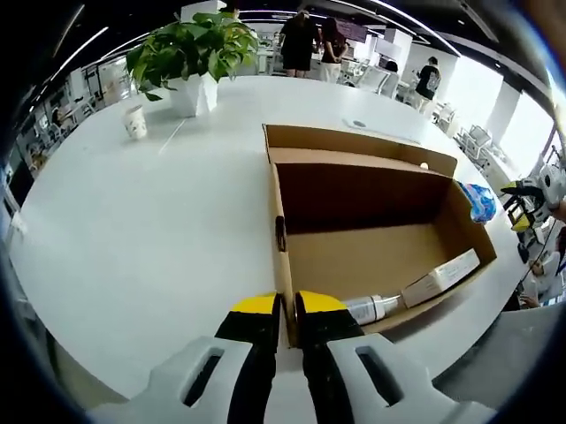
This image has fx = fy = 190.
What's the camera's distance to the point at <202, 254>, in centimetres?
20.0 centimetres
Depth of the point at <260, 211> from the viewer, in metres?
0.249 metres
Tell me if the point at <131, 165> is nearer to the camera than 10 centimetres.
Nope
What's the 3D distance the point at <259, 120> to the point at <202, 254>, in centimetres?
35.5 centimetres
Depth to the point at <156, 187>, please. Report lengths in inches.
10.1 inches
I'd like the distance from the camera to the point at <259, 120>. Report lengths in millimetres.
423 millimetres
